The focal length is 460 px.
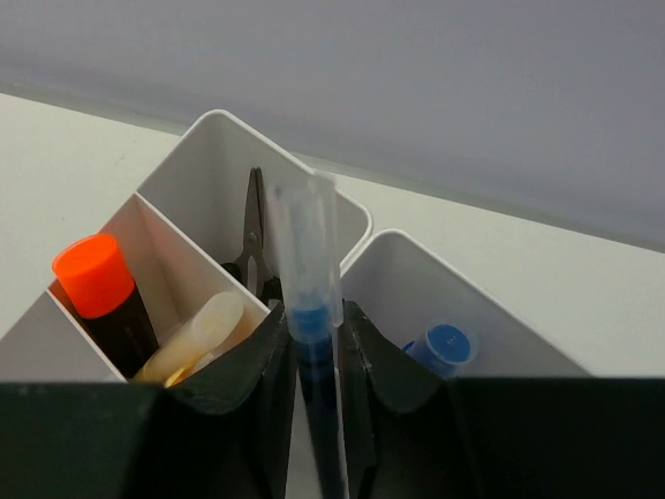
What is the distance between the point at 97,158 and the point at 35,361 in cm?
21.0

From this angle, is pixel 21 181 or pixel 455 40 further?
pixel 21 181

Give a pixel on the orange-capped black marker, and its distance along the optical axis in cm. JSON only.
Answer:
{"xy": [96, 281], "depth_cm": 18.0}

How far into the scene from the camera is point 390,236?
16.6cm

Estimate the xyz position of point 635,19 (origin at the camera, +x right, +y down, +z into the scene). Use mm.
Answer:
(176, -134, 267)

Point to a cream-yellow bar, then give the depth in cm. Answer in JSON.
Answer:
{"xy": [195, 333], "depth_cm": 16.7}

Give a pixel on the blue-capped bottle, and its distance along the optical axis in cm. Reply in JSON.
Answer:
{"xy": [448, 346], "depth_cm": 14.4}

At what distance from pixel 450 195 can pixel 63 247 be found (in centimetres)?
30.4

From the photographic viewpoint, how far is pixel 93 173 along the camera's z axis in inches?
13.70

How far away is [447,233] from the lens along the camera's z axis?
1.148 ft

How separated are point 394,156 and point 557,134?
0.12 metres

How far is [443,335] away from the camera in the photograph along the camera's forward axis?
14.6cm

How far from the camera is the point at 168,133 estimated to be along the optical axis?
0.40m

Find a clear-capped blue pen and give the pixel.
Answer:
(314, 354)

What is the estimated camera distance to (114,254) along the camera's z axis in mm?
181

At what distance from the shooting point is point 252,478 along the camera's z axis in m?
0.06

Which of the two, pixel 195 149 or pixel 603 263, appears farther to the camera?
pixel 603 263

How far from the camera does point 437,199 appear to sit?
370 millimetres

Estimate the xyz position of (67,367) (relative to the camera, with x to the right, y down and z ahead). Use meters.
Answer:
(-0.133, 0.059, 0.221)

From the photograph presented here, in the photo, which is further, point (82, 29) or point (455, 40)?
point (82, 29)

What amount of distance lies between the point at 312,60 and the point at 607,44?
0.19 meters
